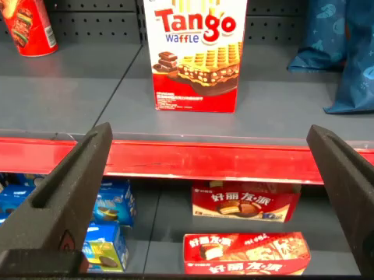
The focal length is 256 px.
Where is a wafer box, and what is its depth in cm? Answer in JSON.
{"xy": [196, 52], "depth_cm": 26.6}
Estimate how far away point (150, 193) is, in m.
0.68
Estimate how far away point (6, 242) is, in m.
0.06
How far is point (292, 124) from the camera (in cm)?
28.9
